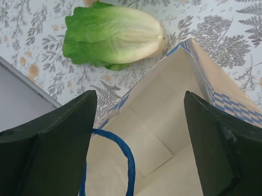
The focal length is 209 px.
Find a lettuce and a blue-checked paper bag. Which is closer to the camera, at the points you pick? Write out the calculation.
Lettuce: at (112, 37), depth ~ 32.2 cm
Blue-checked paper bag: at (162, 117), depth ~ 40.6 cm
Compare the depths: 32.2 < 40.6
Answer: lettuce
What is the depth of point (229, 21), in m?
0.359
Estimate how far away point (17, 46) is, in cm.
49.5
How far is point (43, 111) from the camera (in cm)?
50.0
